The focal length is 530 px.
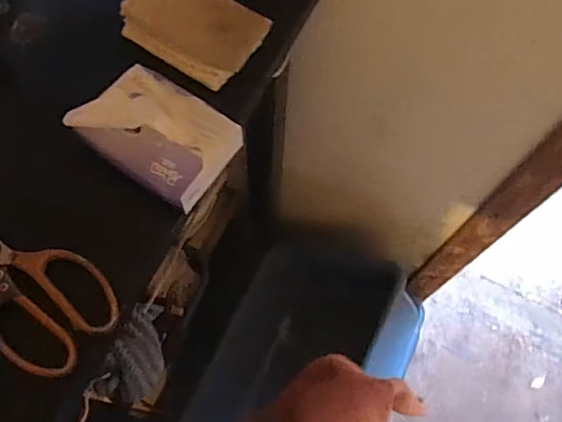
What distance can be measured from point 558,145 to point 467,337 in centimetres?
90.8

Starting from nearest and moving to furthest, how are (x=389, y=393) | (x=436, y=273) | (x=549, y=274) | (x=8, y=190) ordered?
(x=389, y=393) → (x=8, y=190) → (x=436, y=273) → (x=549, y=274)

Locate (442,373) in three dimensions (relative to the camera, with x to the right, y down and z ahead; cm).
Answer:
(41.8, 42.3, 142.4)

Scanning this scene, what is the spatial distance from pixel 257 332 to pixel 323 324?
6.26 inches

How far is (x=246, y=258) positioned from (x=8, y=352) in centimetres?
81.3

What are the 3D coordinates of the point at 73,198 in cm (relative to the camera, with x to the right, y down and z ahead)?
(-24.7, -1.5, 62.1)

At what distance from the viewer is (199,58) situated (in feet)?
1.758

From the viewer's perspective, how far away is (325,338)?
127.5 centimetres

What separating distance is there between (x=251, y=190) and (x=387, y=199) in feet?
0.966

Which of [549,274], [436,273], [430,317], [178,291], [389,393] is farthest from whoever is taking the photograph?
[549,274]

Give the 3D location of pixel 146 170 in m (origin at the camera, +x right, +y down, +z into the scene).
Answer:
(-0.119, -0.035, 0.464)

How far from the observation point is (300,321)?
127.3 cm

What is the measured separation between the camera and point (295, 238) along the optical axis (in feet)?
4.060

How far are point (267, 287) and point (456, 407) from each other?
600 millimetres

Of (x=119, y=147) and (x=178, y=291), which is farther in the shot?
(x=178, y=291)

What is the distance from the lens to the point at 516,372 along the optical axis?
1.439m

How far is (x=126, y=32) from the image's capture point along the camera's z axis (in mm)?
553

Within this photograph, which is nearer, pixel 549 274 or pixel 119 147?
pixel 119 147

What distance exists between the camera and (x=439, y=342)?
1.458 meters

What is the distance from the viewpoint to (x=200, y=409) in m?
1.177

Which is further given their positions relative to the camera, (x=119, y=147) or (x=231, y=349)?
(x=231, y=349)

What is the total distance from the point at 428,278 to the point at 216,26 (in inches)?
32.53

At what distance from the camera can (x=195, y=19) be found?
52.7 cm
